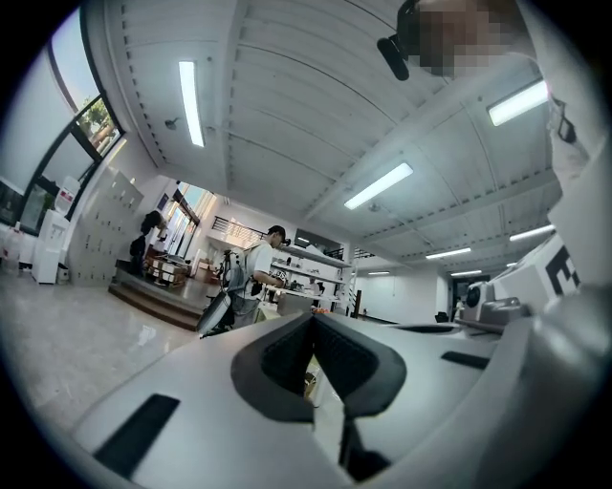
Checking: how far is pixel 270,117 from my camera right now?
4.6 ft
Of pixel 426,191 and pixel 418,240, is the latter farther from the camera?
Yes
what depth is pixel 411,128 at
3.3 ft
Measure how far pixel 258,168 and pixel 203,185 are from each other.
4.8 ft
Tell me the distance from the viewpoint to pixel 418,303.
14.7 ft
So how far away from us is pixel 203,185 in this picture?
8.7 ft
